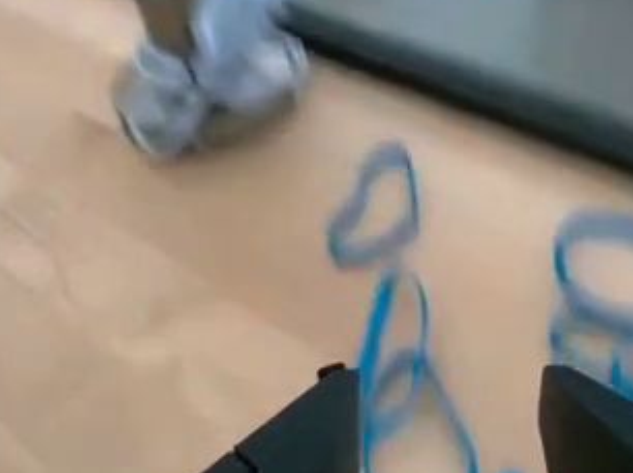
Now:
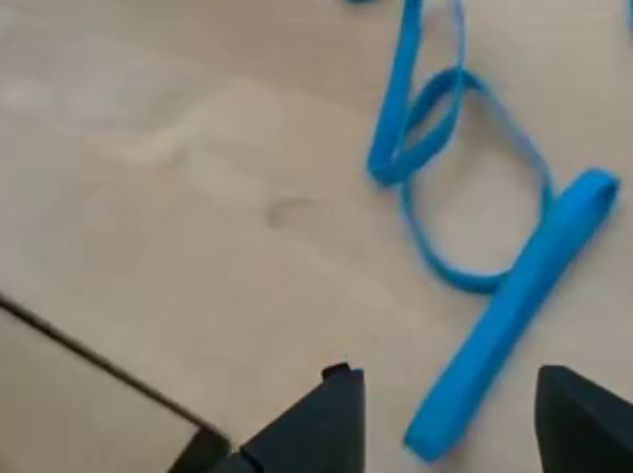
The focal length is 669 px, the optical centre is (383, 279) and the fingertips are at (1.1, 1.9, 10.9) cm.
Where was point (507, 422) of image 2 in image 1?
out of view
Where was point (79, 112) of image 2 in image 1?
[80, 294]
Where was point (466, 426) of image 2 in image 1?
out of view
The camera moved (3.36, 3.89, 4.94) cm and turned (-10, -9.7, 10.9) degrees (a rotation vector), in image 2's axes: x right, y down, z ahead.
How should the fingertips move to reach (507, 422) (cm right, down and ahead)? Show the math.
Same point in image 1: out of view, so can't triangulate
Depth by eye ≈ 14.5 cm
Right of the camera = (x - centre x) * depth / focal length = (507 - 383) * 14.5 / 669 = 2.7 cm
Down from the camera = (y - centre y) * depth / focal length = (422 - 279) * 14.5 / 669 = 3.1 cm
From the fingertips = (right, down, depth) - fingertips = (2.7, 3.1, 14.5) - (1.1, 1.9, 10.9) = (1.6, 1.2, 3.6) cm
Between the fingers? no
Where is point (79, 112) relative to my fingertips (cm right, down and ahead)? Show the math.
Same point in image 1: (80, 294)
Lens distortion: small
Corrected for the turn = (80, 294) rotated by (10, 9.7, -10.9) degrees = (203, 223)
Parallax in x = 203 - 79 = 124 px
Pixels from centre = 203 - 383 = -180 px
Depth = (focal length * move right - pixels from centre * move ahead) / parallax = (669 * 3.36 - (-180) * 4.94) / 124 = (2247.84 - (-889.2)) / 124 = 3137.04 / 124 = 25.3 cm
Right of the camera = (x - centre x) * depth / focal length = (79 - 383) * 25.3 / 669 = -11.5 cm
Down from the camera = (y - centre y) * depth / focal length = (112 - 279) * 25.3 / 669 = -6.3 cm
From the fingertips = (right, down, depth) - fingertips = (-11.5, -6.3, 25.3) - (1.1, 1.9, 10.9) = (-12.6, -8.2, 14.4) cm
Between the fingers? no
